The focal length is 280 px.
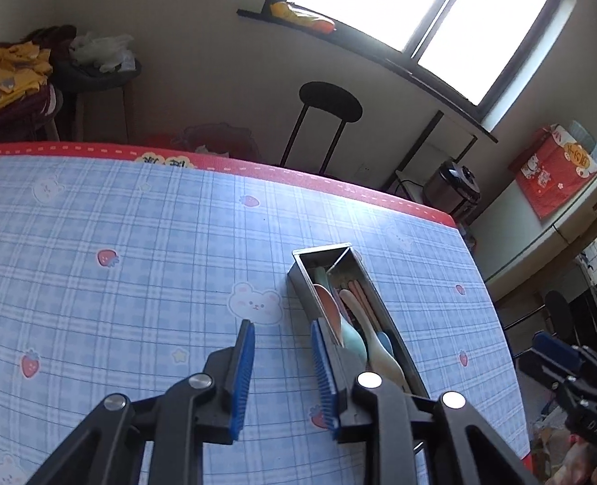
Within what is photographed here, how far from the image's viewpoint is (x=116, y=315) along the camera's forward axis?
0.813 ft

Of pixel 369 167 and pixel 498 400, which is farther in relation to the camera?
pixel 369 167

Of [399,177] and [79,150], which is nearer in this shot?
[79,150]

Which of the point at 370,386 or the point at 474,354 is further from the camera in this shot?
the point at 474,354

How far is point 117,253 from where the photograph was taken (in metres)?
0.290

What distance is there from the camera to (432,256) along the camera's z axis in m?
0.545

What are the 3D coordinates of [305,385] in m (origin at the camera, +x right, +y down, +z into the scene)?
(0.010, 0.160, 0.287)

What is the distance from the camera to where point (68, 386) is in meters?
0.178

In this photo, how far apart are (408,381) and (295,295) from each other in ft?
0.617

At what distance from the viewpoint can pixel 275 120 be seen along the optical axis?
1150mm

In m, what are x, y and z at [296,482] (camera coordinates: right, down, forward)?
(0.002, 0.244, 0.211)

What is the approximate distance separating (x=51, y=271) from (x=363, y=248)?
18.31 inches

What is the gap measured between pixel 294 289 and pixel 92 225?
0.938 feet

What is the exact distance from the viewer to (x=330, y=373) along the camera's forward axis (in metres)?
0.083

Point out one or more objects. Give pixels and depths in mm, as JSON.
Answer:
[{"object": "metal tray", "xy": [305, 277], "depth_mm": 329}, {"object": "blue plaid table", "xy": [100, 286], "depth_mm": 256}]

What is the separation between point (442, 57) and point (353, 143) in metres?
0.741

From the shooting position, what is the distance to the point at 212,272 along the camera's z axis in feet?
1.083

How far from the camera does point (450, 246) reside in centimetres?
60.6
